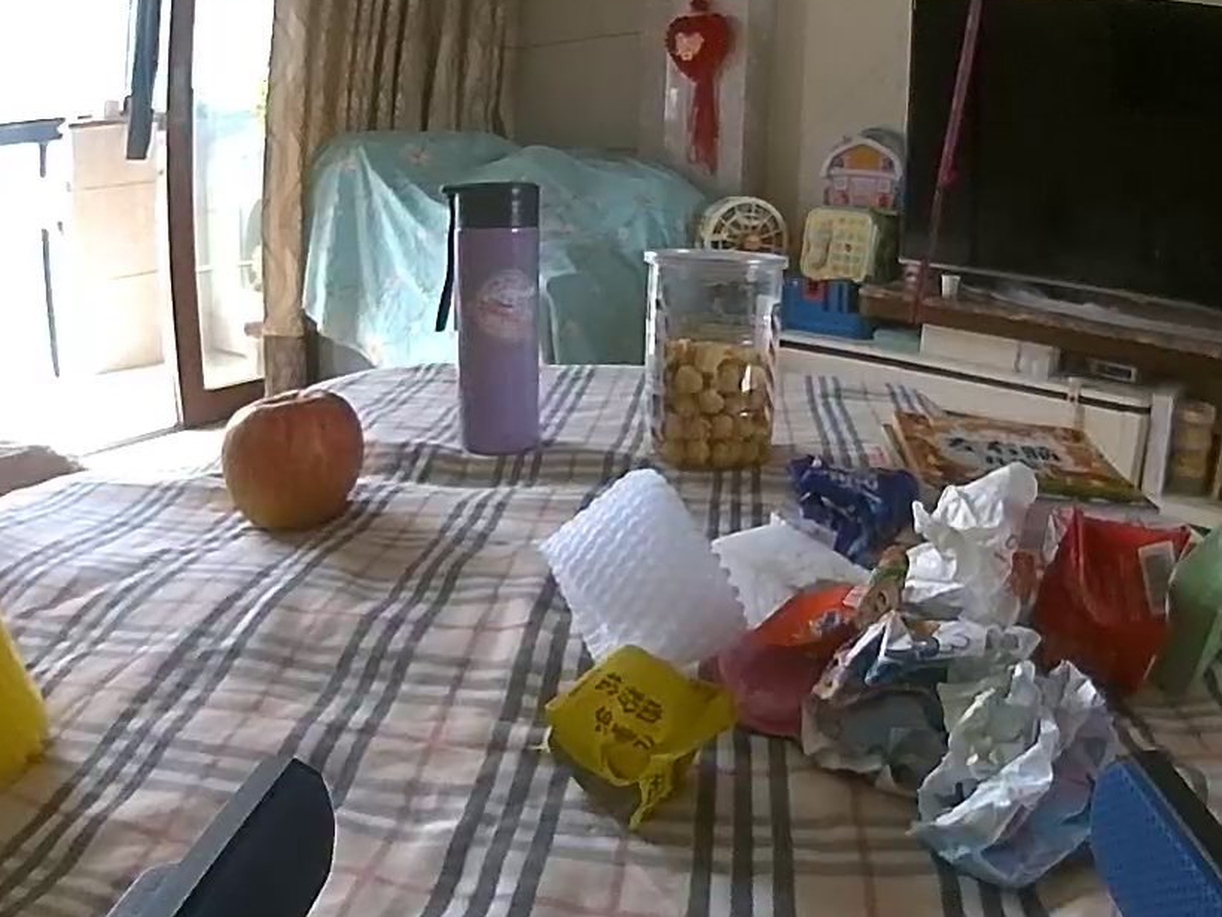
The answer for where the purple flask is vertically in the image relative to the yellow packet is up.
Judged by distance to the camera, the yellow packet versus the apple is closer.
In the frame, the crumpled foil wrapper relative to the apple is on the right.
In this photo, the way the yellow packet must go, left or right, to reach the apple is left.
With respect to the biscuit jar, the apple is positioned to the left in the frame.
toward the crumpled foil wrapper, the camera-relative depth direction for the purple flask: closer
In image terms, the vertical direction the biscuit jar must move to reach the yellow packet is down.
